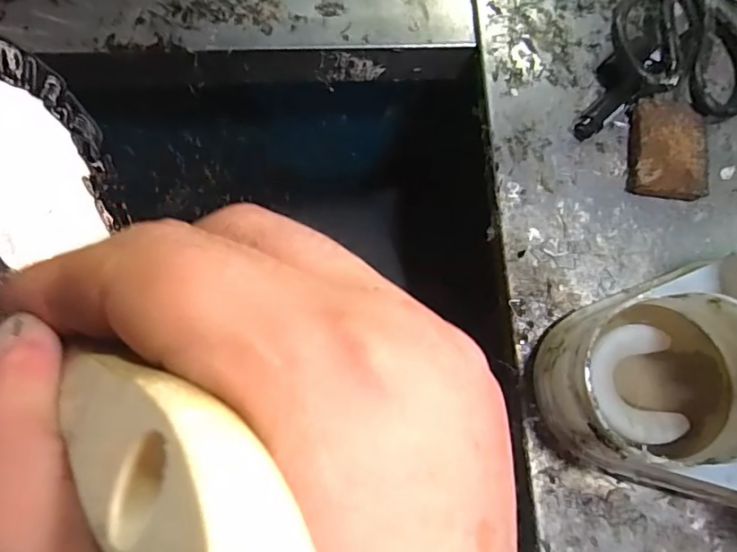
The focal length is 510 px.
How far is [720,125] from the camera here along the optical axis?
373 mm

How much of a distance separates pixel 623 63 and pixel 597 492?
0.288 meters

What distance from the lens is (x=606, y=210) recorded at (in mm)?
353

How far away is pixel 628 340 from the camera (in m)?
0.290

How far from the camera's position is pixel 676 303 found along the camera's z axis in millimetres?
272

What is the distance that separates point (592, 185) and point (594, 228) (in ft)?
0.104

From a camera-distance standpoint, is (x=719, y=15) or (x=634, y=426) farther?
(x=719, y=15)

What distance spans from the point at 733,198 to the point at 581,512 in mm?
239

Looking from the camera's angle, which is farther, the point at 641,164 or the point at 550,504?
the point at 641,164

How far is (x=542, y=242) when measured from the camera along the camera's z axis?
1.139ft

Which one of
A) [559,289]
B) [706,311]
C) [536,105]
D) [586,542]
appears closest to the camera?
[706,311]

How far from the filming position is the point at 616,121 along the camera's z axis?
37.2cm

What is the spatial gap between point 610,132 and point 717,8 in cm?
13.3

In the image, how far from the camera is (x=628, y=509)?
0.305 meters

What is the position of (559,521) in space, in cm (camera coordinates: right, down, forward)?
(11.2, 14.5, 30.3)

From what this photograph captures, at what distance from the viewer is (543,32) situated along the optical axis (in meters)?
0.390

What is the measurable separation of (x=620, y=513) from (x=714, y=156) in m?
0.256

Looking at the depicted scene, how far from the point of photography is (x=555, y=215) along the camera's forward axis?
35.2 centimetres

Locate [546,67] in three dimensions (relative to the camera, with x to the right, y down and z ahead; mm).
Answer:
(133, -155, 383)

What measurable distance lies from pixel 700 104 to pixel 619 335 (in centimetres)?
19.3

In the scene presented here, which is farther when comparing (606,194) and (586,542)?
(606,194)

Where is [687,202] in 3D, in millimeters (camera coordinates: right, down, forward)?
(221, -51, 357)

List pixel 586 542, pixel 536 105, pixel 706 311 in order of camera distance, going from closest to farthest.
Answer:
pixel 706 311, pixel 586 542, pixel 536 105
